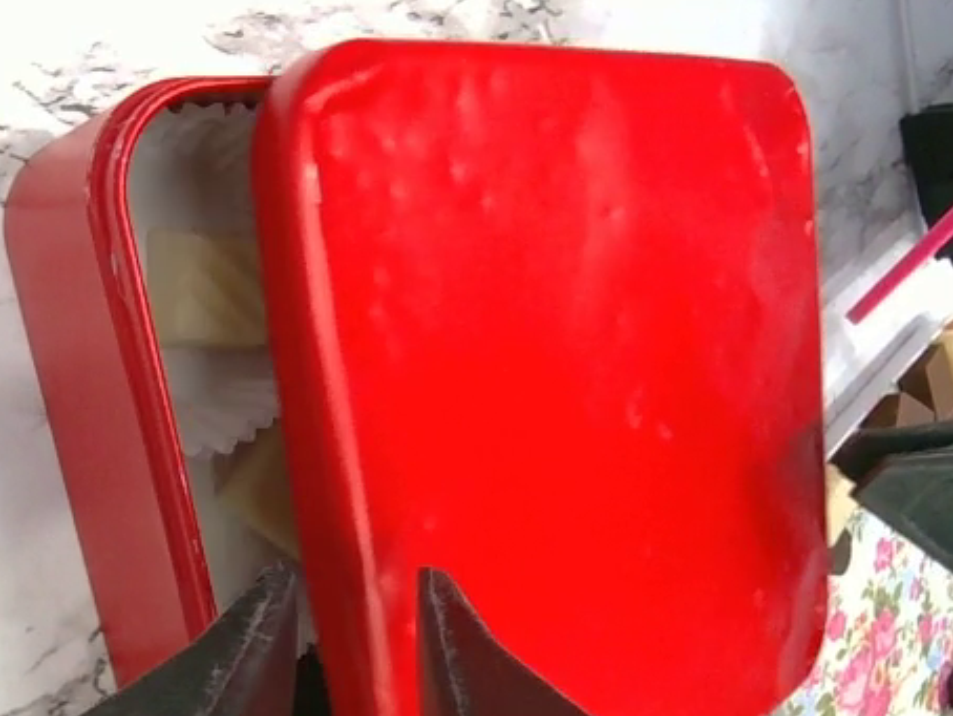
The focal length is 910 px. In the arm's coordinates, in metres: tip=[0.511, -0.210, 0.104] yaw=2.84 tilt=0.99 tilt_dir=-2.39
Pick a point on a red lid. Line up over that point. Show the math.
Red lid: at (542, 236)
Spot straight below the gripper: (309, 575)
Gap right in the image ≈ 0.052 m
Gap up in the image ≈ 0.064 m
Image right, in the arm's axes = (cos(yaw), sin(yaw)) = (cos(2.84), sin(2.84)) = (-0.955, 0.297)
Image up, in the arm's axes = (-sin(yaw), cos(yaw)) = (-0.297, -0.955)
Move = gap right * image right + gap up * image up = 0.052 * (-0.955, 0.297) + 0.064 * (-0.297, -0.955) = (-0.069, -0.046) m
New position = tip + move = (0.511, -0.210) + (-0.069, -0.046) = (0.442, -0.256) m
Distance to move = sqrt((-0.069)^2 + (-0.046)^2) = 0.083 m
Lined up already (within 0.02 m)? 0.083 >= 0.02, so no
